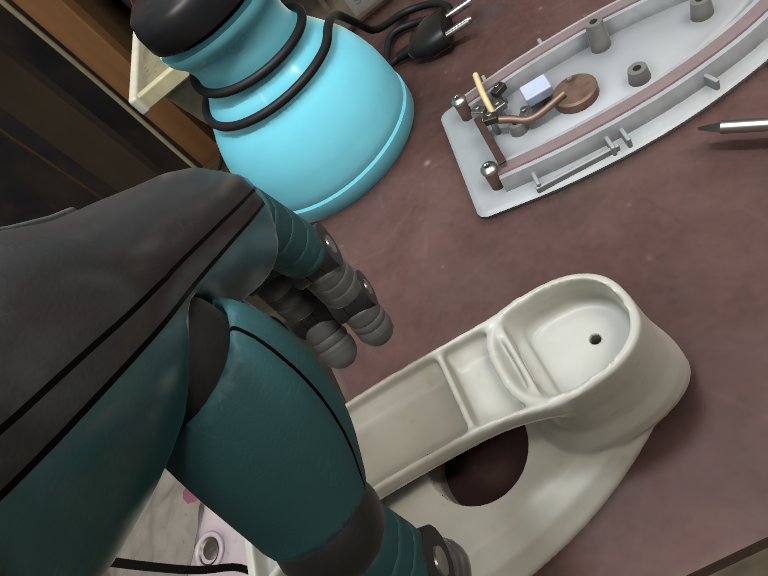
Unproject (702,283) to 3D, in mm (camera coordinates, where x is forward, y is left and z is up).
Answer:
(213, -118, 2)

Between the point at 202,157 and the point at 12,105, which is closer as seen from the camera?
the point at 12,105

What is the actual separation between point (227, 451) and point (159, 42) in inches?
10.23

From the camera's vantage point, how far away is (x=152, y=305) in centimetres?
7.6

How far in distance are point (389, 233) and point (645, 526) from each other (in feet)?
0.616

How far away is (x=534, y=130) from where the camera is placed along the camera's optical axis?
290mm

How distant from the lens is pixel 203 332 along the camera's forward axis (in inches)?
3.41

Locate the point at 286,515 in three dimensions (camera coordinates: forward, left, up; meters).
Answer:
(0.095, 0.016, -0.037)

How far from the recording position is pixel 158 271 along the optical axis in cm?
8.2

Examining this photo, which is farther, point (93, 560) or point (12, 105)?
point (12, 105)

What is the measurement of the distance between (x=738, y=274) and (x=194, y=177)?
19.0 centimetres

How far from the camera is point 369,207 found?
13.22 inches

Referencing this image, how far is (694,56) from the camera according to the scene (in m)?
0.250

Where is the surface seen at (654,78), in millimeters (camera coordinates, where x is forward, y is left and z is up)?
(266, -125, 97)

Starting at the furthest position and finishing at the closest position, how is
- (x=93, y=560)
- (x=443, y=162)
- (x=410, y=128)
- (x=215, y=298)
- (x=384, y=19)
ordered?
(x=384, y=19) → (x=410, y=128) → (x=443, y=162) → (x=215, y=298) → (x=93, y=560)

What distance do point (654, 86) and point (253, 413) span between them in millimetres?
242

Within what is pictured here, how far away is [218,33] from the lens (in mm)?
284

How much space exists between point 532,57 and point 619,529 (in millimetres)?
234

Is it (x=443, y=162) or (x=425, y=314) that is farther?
(x=443, y=162)

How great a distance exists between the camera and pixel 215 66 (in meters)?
0.298

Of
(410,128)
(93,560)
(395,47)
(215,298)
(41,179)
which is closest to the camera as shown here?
(93,560)

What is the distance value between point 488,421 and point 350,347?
60 mm

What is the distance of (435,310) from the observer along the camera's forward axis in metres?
0.272
